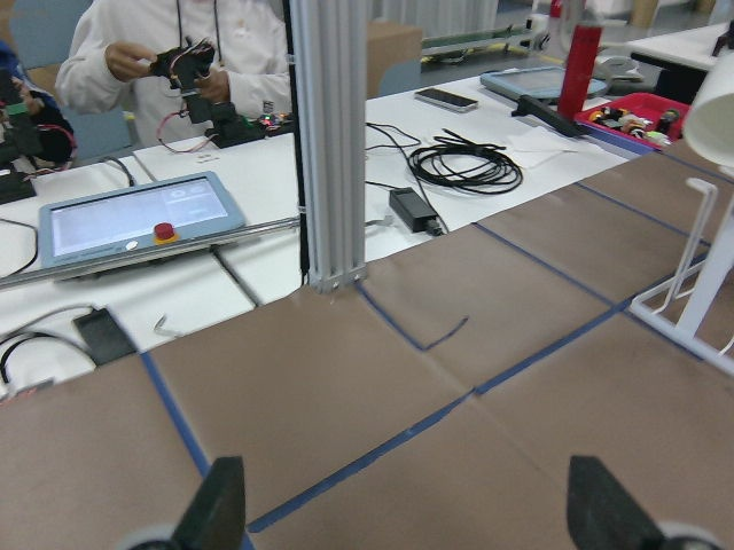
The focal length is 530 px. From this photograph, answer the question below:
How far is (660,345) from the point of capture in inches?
23.14

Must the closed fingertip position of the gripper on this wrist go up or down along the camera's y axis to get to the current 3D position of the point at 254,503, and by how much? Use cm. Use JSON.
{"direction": "down", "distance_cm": 12.6}

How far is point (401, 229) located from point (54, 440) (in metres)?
0.590

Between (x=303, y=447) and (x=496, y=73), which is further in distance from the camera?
(x=496, y=73)

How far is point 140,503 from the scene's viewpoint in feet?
1.401

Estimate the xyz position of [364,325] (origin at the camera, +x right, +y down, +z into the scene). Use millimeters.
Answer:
(-6, 55, 599)

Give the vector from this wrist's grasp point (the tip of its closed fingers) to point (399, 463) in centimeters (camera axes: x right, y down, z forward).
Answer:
(1.4, 10.5, 30.2)

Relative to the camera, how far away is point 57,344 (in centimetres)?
64.9

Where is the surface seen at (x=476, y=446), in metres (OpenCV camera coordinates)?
(0.096, 0.152, 0.479)

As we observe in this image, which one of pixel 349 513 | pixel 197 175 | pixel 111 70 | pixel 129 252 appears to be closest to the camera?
pixel 349 513

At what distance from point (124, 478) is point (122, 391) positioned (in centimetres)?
9.9

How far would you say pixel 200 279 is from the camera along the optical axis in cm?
77.4

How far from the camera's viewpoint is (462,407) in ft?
1.681

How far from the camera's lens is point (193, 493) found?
1.428ft

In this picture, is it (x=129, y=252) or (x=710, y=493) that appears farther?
(x=129, y=252)

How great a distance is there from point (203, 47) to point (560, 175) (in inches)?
30.73

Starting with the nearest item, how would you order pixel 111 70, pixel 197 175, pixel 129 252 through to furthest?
pixel 129 252, pixel 197 175, pixel 111 70

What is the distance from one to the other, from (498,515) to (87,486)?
337mm

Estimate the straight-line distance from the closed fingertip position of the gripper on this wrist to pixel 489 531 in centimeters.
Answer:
30.4

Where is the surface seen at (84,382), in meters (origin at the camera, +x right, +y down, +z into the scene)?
(-0.282, 0.104, 0.525)

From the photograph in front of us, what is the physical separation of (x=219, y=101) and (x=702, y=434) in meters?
1.101

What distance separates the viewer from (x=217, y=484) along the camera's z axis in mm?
127

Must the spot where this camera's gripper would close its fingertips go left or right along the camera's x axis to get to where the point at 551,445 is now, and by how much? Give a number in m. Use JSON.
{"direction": "right", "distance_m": 0.151}

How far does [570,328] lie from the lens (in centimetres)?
60.7

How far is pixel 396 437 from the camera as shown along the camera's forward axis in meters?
0.485

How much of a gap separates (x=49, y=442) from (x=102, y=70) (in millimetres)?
1052

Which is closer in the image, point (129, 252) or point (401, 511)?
point (401, 511)
